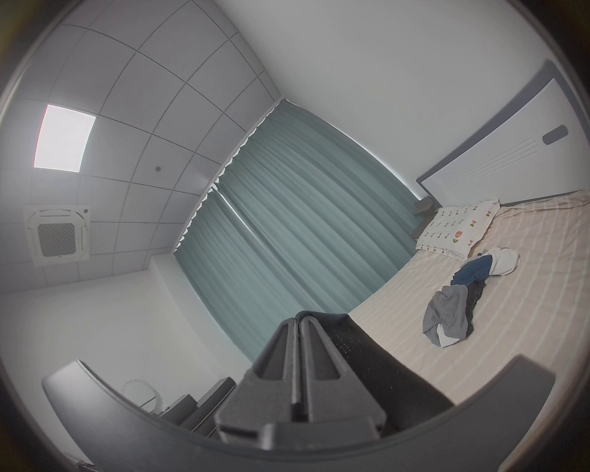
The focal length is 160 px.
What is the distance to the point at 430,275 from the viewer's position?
0.806 metres

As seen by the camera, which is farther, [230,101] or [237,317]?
[237,317]

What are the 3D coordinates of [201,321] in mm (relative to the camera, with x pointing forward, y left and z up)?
(2170, 1503, -1382)

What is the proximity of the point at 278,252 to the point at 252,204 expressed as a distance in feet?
2.406

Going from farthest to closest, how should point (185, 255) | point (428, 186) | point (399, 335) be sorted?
point (185, 255)
point (428, 186)
point (399, 335)

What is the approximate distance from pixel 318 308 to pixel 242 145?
96.97 inches

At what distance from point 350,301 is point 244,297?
1.440 meters

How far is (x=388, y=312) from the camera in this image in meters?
0.915

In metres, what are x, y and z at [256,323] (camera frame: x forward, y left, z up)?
(2.106, 0.546, -1.259)

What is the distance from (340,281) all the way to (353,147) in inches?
61.23

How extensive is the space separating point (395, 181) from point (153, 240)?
3.518 meters

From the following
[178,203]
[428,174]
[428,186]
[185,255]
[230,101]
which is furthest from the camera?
[185,255]

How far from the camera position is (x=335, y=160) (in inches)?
67.66

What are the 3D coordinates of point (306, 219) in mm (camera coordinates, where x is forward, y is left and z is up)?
(1842, -142, 195)

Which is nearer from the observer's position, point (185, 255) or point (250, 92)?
point (250, 92)

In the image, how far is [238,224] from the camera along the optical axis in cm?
214.3

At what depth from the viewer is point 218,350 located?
6.540 ft

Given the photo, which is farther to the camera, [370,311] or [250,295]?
[250,295]

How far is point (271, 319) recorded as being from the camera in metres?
2.030

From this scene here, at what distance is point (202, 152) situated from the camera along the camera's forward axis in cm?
174.3

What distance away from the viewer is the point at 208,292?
238.8cm

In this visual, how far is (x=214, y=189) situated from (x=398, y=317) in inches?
105.94

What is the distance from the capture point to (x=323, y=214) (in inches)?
70.05
